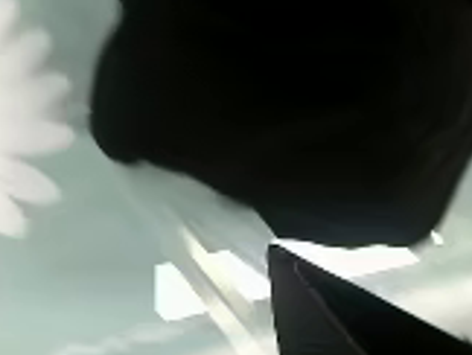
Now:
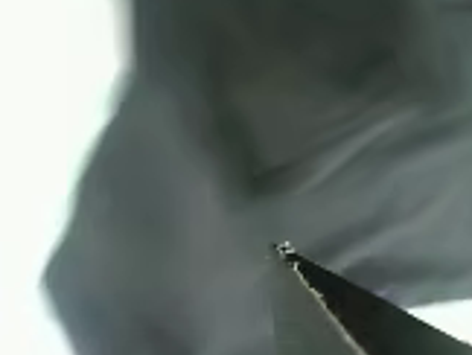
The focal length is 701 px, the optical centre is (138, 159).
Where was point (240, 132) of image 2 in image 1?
out of view
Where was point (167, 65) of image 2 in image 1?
out of view
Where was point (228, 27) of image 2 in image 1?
out of view
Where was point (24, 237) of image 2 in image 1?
out of view
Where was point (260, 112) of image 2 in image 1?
out of view
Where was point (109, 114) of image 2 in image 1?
out of view
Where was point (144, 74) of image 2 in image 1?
out of view
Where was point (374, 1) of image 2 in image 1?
out of view
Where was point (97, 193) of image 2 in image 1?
out of view
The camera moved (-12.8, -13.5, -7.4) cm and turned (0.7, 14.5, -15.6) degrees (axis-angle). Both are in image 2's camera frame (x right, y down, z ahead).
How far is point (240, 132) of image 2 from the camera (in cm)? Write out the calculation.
Match in image 1: out of view, so can't triangulate
Depth: about 28.7 cm
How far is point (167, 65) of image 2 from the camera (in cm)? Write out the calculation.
Match in image 1: out of view, so can't triangulate
Depth: about 25.7 cm
